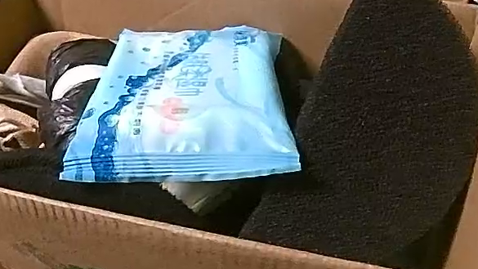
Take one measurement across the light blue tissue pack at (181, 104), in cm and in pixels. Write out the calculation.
Actual size ≈ 7.3 cm
Opposite edges: (85, 108), (281, 101)
Size in pixels = √((281 - 85)² + (108 - 101)²) = 196 px
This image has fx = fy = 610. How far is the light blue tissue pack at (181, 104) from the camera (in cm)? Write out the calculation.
Depth = focal length × actual size / size in pixels = 610 × 7.3 / 196 = 22.7 cm
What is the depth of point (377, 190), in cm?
21.4
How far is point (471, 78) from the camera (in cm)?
22.5
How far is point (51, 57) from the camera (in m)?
0.276
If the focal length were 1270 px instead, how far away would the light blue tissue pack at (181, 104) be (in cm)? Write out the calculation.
Depth = focal length × actual size / size in pixels = 1270 × 7.3 / 196 = 47.3 cm
